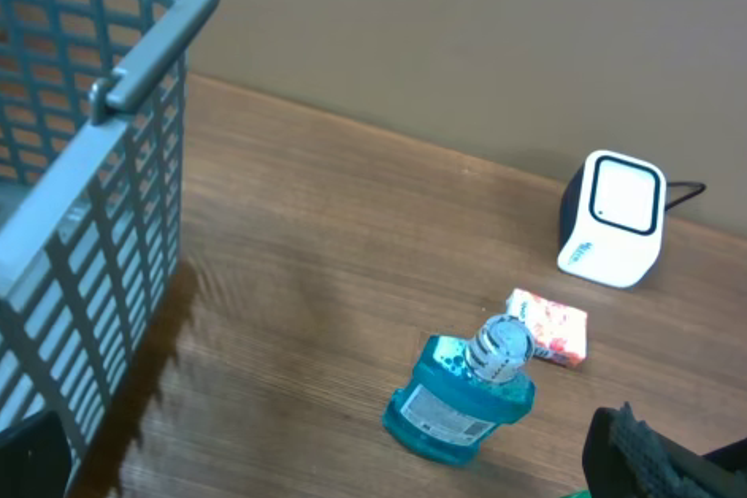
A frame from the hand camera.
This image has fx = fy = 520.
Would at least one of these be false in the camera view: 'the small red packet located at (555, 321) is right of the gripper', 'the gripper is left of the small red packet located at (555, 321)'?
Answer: no
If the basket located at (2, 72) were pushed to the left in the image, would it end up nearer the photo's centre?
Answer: no
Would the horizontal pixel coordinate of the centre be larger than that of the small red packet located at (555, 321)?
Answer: no
